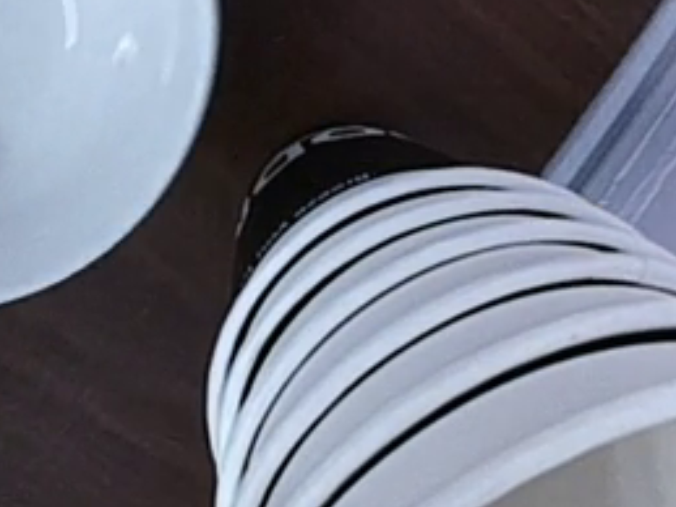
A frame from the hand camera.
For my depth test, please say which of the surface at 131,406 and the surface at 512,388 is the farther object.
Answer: The surface at 131,406
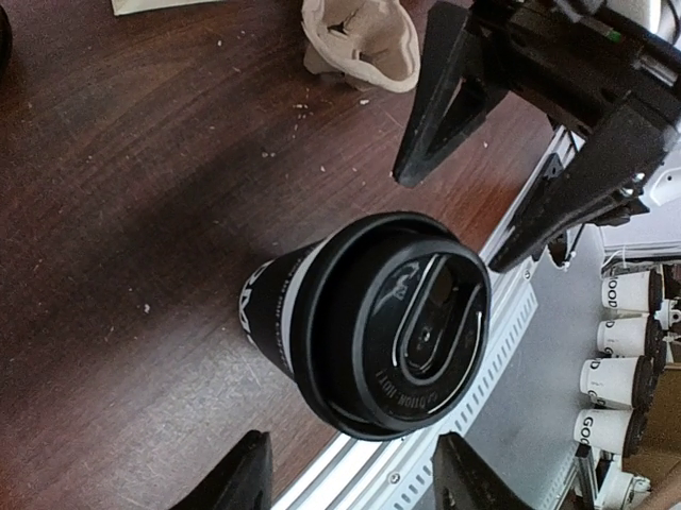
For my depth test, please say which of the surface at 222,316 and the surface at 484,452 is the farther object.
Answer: The surface at 484,452
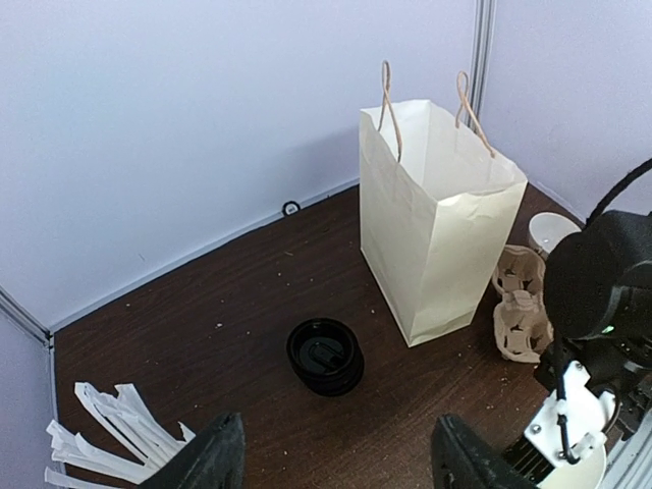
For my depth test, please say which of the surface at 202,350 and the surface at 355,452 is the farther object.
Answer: The surface at 202,350
